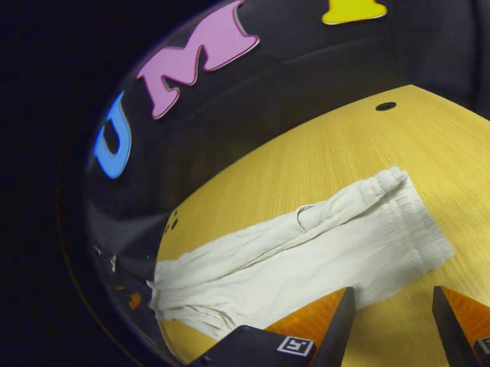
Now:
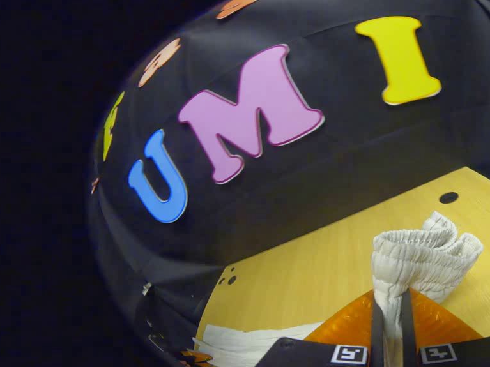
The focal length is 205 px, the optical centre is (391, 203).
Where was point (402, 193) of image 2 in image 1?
[341, 111]
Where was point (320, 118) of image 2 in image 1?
[255, 40]
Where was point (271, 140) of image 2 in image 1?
[206, 67]
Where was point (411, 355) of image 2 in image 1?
on the gripper
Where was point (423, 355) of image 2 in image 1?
on the gripper
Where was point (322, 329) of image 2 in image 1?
on the gripper
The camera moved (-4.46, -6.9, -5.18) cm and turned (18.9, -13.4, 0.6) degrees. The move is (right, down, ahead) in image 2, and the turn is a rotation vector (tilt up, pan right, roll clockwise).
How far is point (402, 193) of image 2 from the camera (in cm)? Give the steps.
In image 1: (341, 111)
Lens distortion: too large to triangulate
Estimated depth: about 63.9 cm
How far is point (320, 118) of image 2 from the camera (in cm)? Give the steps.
In image 1: (255, 40)
Lens distortion: too large to triangulate
Estimated depth: about 44.6 cm
